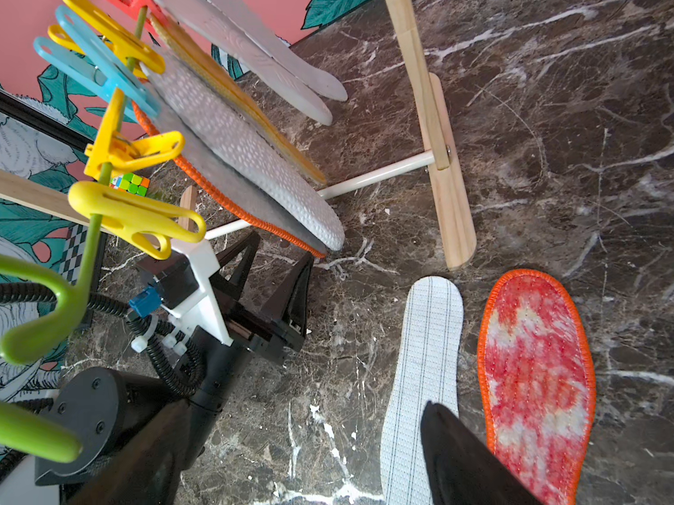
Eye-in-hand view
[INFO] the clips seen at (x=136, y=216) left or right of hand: Left
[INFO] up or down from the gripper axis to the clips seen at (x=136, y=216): Up
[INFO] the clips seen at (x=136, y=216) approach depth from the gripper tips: 0.078 meters
